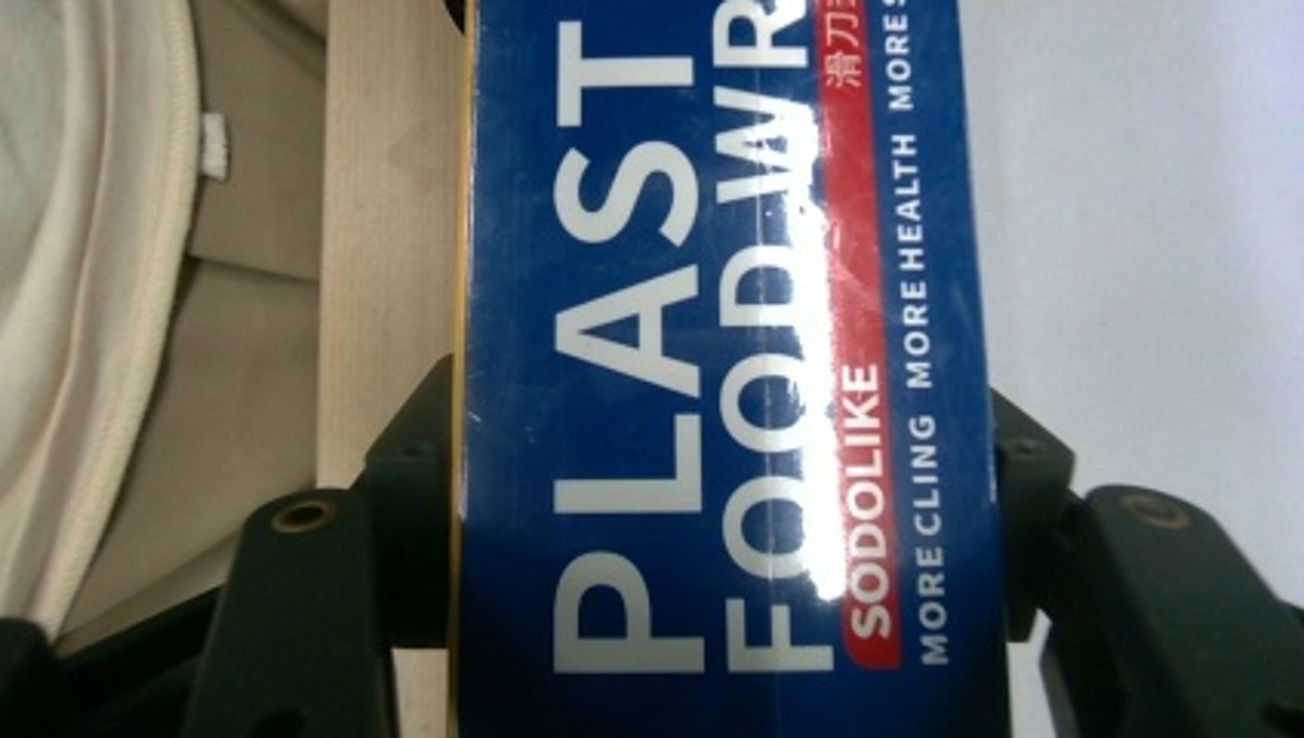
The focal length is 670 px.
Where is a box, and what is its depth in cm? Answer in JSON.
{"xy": [730, 545], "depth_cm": 7.3}
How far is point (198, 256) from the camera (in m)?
0.173
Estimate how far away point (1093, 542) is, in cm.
6.7
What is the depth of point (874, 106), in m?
0.079
